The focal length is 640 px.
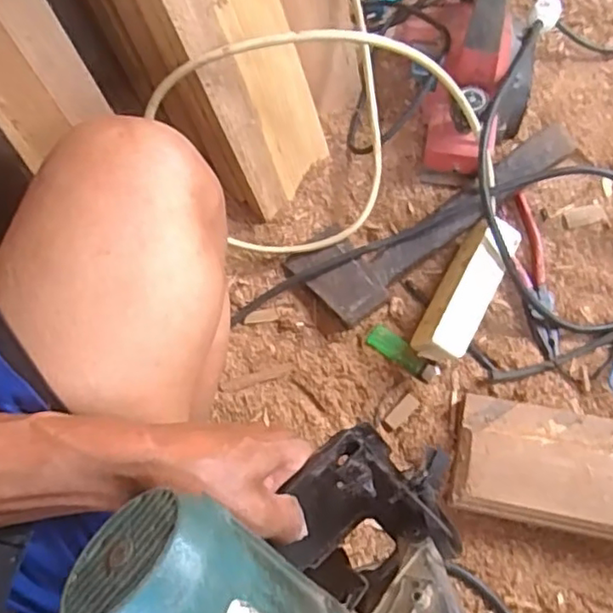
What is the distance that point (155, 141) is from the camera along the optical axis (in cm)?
40.2

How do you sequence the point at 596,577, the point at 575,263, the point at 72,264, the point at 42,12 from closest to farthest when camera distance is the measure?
the point at 72,264, the point at 42,12, the point at 596,577, the point at 575,263

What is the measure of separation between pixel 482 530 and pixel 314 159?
1.451ft

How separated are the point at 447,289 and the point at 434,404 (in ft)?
0.403

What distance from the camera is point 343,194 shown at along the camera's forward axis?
29.92 inches

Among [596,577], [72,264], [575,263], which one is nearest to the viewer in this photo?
[72,264]

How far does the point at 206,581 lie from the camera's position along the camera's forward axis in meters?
0.273

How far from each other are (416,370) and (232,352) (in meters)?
0.202

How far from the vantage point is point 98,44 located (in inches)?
31.55

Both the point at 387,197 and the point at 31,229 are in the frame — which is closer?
the point at 31,229

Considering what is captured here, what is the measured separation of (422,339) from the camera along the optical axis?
662 millimetres

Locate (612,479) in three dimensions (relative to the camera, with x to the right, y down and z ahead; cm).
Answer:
(29.5, 16.6, 60.2)

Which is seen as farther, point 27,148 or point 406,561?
point 27,148

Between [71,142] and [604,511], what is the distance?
1.817ft

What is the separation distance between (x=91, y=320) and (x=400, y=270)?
0.397 metres

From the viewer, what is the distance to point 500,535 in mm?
632

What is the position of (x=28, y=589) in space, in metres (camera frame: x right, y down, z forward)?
(-0.168, 0.171, 0.386)

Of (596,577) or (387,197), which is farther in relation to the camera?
(387,197)

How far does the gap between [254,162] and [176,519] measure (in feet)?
1.555

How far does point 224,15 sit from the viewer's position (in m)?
0.582

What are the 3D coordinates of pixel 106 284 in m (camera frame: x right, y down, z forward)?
(-0.118, -0.013, 0.381)

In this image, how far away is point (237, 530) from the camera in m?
0.300

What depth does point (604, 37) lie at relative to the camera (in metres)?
0.830
